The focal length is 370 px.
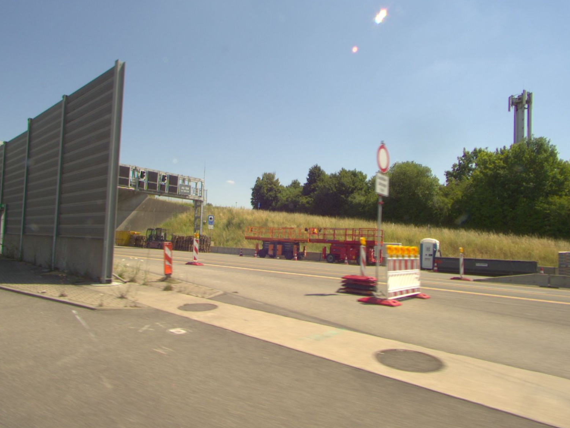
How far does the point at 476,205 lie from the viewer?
48024 millimetres

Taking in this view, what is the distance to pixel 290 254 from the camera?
1374 inches

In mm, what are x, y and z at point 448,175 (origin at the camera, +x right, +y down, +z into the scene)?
(25569, -5728, 60381)

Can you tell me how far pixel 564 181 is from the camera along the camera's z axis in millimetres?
43447

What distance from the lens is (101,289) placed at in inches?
333

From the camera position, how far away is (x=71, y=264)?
11.1 meters

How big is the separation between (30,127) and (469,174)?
58354mm

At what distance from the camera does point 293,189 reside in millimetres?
79739

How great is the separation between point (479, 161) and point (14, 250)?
175 ft

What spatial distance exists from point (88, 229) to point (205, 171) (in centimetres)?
4002

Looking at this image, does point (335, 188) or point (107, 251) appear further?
point (335, 188)

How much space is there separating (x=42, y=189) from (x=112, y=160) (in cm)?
616

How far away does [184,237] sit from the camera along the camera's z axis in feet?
148

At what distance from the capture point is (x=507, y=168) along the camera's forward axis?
47.7 metres

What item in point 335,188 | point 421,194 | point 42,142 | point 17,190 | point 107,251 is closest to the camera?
point 107,251

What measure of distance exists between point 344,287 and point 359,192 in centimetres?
5775

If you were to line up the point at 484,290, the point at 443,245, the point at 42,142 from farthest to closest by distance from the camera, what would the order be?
the point at 443,245, the point at 42,142, the point at 484,290

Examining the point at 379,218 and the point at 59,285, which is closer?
the point at 59,285

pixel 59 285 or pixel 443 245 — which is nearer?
pixel 59 285

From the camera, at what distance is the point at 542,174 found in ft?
144

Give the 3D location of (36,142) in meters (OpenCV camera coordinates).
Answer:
(-10.15, -2.82, 14.51)

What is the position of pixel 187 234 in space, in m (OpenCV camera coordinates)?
(-14.09, 2.83, 52.45)

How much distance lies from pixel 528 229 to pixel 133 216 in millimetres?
55152
